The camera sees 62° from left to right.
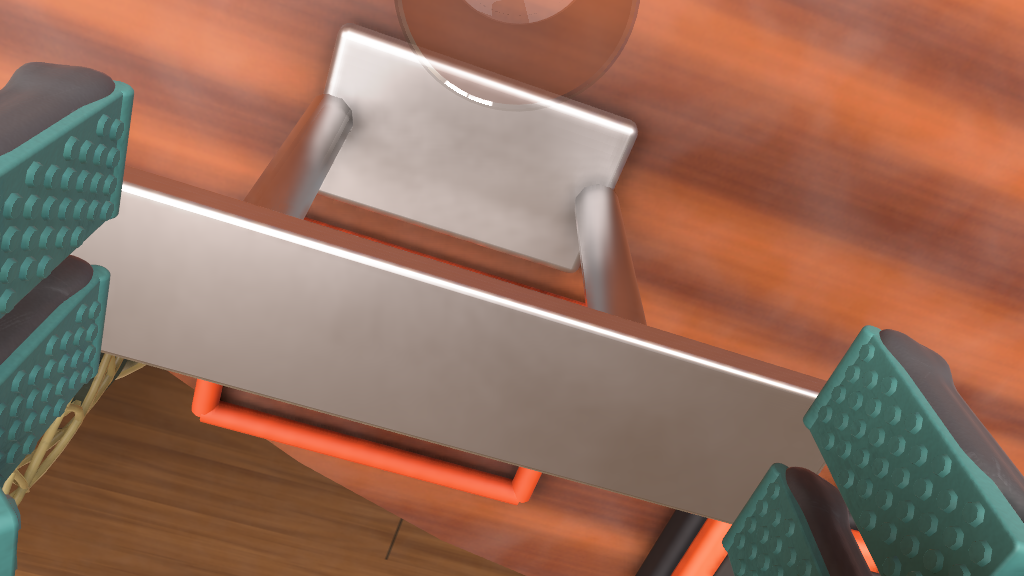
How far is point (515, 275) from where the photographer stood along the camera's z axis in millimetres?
372

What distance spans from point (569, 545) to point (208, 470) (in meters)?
1.119

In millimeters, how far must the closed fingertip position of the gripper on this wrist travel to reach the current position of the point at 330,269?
75

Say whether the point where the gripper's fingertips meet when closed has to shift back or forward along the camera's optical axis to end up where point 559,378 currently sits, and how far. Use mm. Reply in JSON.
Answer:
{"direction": "forward", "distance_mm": 79}

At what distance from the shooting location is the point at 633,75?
1.072ft

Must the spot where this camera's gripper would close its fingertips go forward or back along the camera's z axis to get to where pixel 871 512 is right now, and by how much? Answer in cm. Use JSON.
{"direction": "back", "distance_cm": 1.8}

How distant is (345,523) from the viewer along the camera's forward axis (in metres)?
1.480

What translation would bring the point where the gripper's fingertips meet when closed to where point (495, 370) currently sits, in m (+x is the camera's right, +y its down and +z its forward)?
(0.002, 0.012, 0.078)

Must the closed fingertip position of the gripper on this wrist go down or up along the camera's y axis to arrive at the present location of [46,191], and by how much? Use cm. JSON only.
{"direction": "up", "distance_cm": 2.1}

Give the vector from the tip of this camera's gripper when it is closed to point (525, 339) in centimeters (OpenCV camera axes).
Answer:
(1.0, 0.3, 7.3)

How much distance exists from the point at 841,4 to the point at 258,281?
237mm

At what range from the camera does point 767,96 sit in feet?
1.083

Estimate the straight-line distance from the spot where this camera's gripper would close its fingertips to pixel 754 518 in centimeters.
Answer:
5.9

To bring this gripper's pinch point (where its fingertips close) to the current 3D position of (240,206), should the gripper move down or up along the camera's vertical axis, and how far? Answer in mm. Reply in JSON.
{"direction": "up", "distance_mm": 28}

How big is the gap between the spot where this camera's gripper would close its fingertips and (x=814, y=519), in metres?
0.061

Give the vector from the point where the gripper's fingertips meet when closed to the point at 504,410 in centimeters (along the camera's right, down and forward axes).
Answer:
(0.4, 2.3, 8.5)

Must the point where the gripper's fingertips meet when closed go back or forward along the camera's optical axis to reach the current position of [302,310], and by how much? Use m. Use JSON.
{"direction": "forward", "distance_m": 0.070}

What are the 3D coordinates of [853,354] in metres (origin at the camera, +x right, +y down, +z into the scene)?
(0.053, 0.010, 0.132)

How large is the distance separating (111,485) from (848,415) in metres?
1.537

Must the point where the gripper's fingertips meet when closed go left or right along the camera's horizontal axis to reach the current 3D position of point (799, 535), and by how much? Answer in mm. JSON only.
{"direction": "right", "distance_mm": 52}
